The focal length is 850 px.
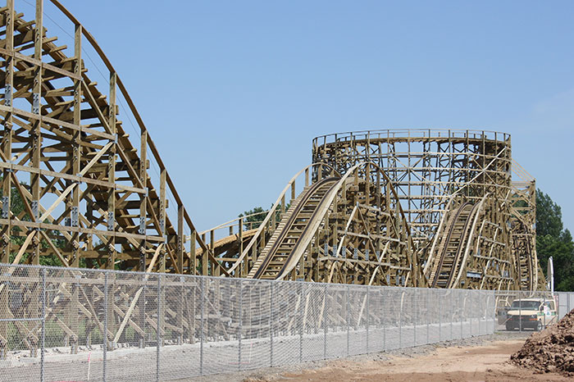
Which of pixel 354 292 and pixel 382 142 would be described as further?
pixel 382 142

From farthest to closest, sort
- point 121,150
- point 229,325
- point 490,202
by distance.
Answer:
point 490,202
point 121,150
point 229,325

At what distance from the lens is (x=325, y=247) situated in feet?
100

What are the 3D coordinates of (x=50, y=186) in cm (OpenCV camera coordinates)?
(-545, -10, 1947)

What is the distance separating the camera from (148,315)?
1627cm

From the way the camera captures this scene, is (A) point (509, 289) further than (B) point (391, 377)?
Yes

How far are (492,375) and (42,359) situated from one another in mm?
11203

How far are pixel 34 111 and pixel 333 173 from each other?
27748 mm

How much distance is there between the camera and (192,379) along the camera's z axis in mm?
16359

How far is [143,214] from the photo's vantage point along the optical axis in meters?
22.5

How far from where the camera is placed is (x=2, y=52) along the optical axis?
18.4 meters

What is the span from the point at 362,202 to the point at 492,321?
7742 mm

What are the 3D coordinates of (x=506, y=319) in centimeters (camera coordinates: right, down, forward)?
(1017, 595, 3922)

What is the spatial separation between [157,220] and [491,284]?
103 ft

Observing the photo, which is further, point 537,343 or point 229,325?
point 537,343

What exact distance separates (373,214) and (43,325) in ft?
86.1

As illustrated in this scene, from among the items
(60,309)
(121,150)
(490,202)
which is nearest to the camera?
(60,309)

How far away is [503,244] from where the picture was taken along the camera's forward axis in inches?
2053

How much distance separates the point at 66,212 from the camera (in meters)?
20.9

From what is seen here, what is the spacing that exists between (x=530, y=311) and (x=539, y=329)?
2.80 ft

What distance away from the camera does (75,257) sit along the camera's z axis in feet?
64.7

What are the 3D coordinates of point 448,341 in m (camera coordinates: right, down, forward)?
(5.99, 5.59, 31.42)

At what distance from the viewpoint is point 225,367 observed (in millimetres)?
17484
